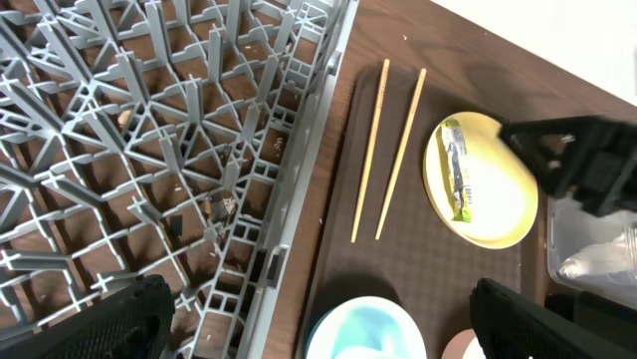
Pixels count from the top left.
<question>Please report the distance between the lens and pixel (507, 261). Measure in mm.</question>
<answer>425 mm.</answer>
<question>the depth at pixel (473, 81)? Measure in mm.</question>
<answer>497 mm.</answer>
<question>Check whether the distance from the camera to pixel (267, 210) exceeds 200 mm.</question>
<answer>Yes.</answer>
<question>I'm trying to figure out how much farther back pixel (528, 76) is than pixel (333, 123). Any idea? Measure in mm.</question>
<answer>148 mm.</answer>
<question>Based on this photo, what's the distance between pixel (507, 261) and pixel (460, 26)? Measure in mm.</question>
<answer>370 mm.</answer>
